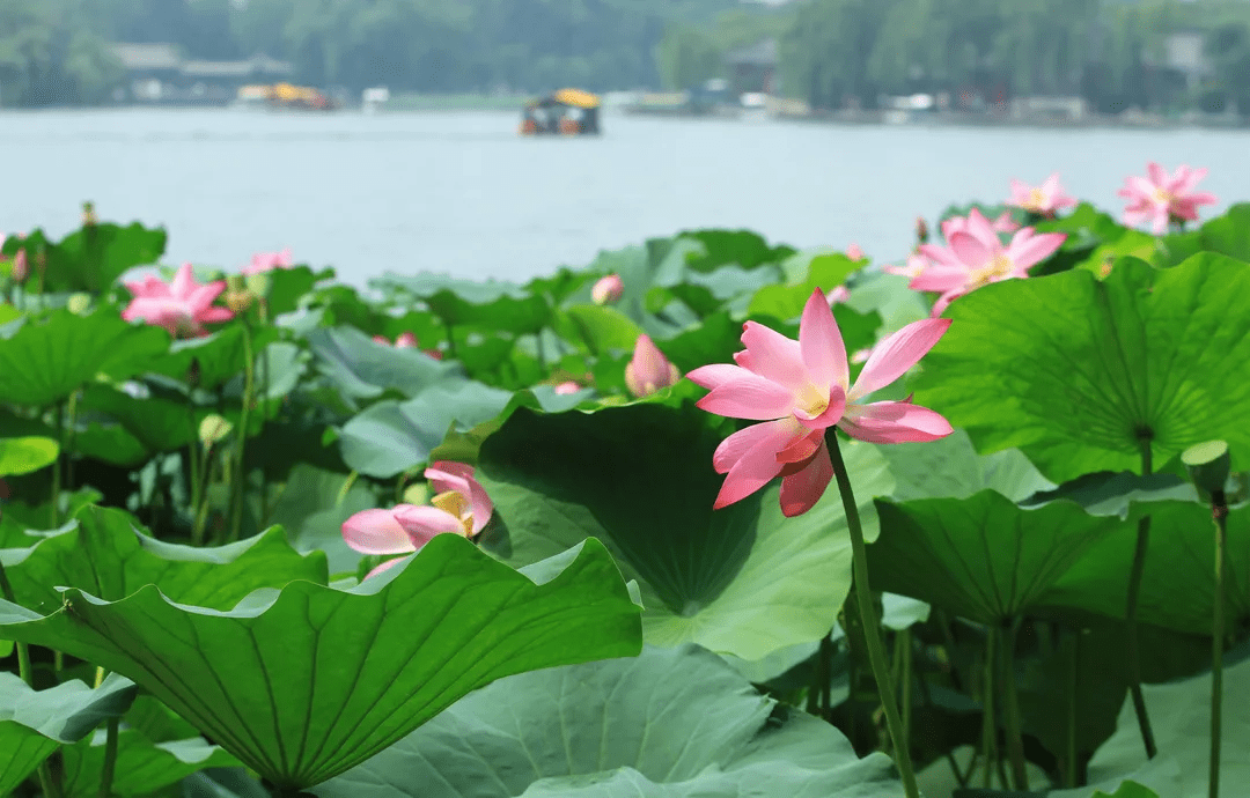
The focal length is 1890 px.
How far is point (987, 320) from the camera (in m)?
1.774
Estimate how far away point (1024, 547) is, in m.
1.745
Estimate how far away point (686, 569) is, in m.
1.764
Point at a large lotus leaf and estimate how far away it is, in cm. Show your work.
Location: (674, 522)
Edges: (483, 448), (846, 590)
Apparent size = √((846 - 483)² + (590 - 448)²) = 390 px
Actual size ≈ 36.5 cm
Depth = focal length × actual size / apparent size = 1890 × 36.5 / 390 = 176.9 cm
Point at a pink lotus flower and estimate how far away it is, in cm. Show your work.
Location: (810, 404)
Edges: (713, 458), (948, 326)
Apparent size = √((948 - 713)² + (458 - 326)²) = 270 px
Actual size ≈ 23.1 cm
Depth = focal length × actual size / apparent size = 1890 × 23.1 / 270 = 161.7 cm
